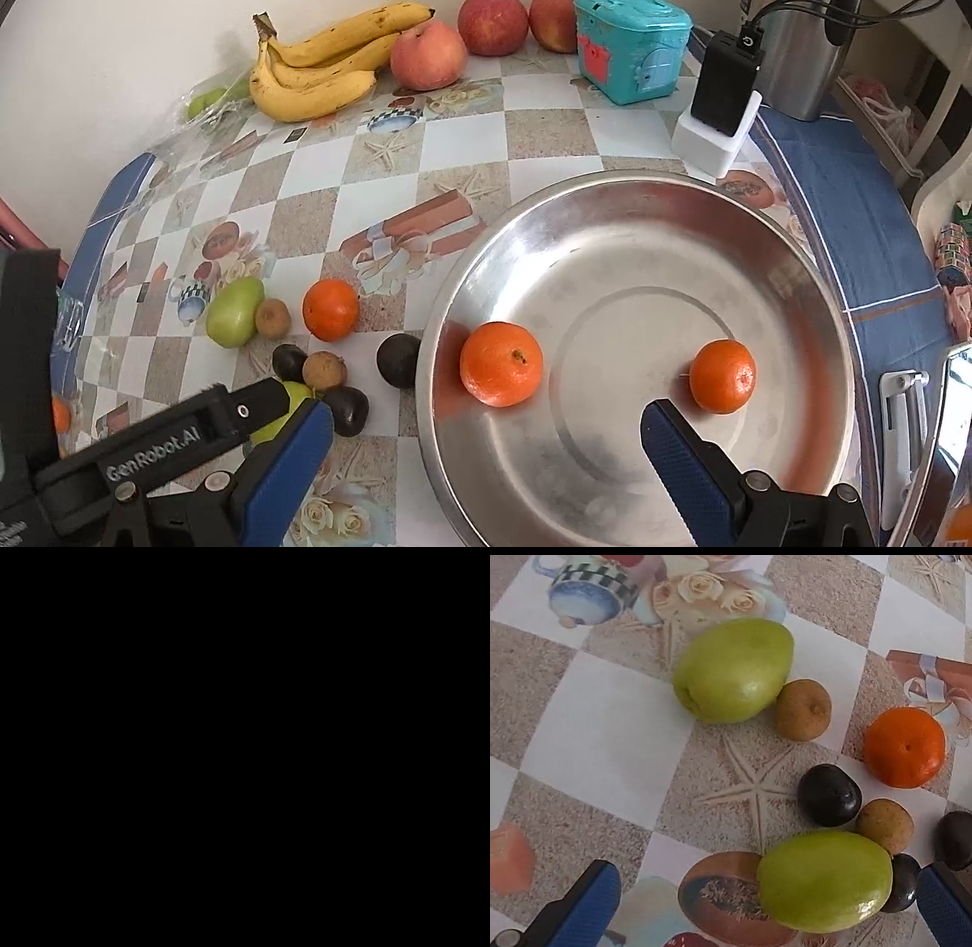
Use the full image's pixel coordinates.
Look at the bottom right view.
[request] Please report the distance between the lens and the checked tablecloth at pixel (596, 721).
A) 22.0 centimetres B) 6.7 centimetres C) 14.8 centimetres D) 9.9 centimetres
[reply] C) 14.8 centimetres
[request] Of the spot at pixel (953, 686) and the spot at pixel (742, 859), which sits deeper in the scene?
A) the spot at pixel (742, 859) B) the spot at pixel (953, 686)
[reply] B) the spot at pixel (953, 686)
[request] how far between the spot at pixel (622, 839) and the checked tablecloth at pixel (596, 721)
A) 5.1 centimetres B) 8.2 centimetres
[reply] A) 5.1 centimetres
